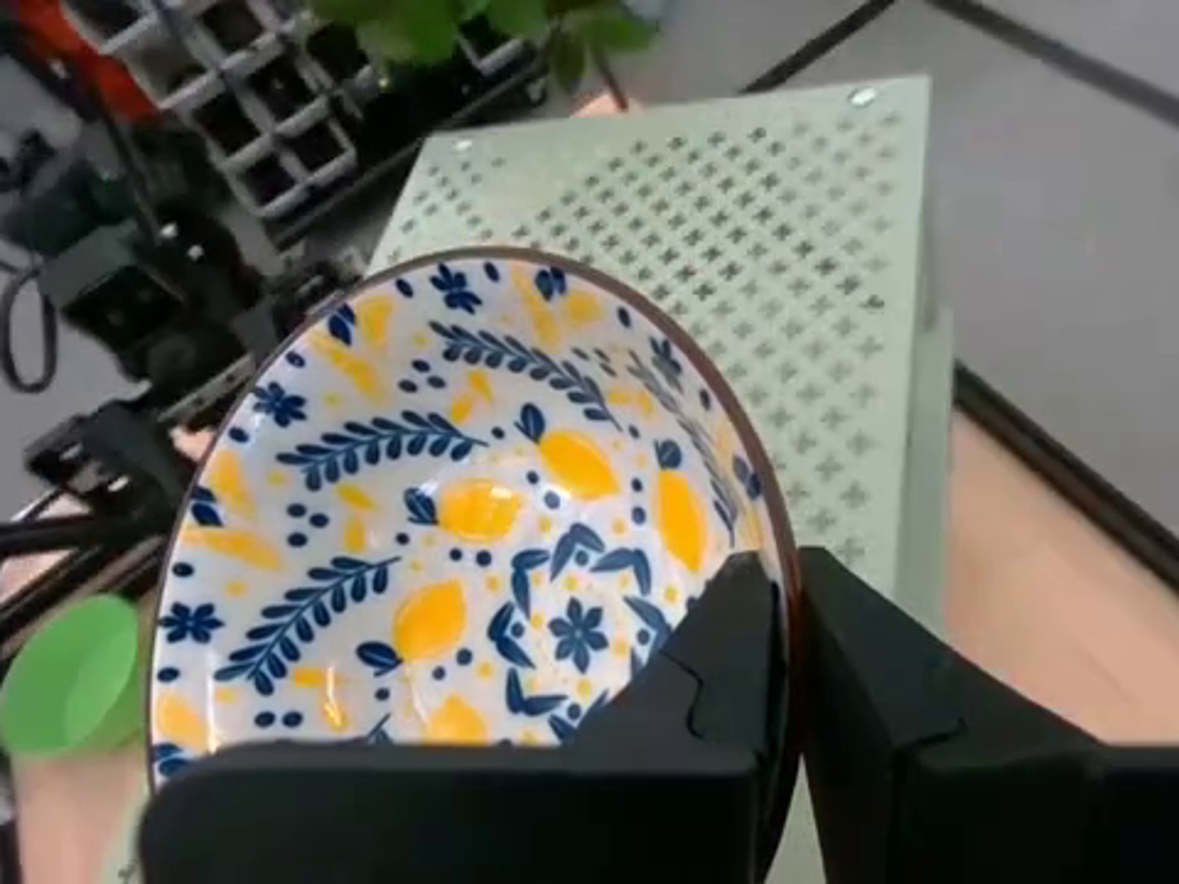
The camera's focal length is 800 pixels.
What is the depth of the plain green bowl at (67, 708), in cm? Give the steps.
Real span ≈ 11.1 cm
Opposite edges: (68, 605), (68, 750)
Span in the image = 750 - 605 = 145 px
Depth = focal length * real span / span in the image = 800 * 11.1 / 145 = 61.2 cm
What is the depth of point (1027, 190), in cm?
192.2
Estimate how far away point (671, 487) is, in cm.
14.2
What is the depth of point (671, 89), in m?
2.523
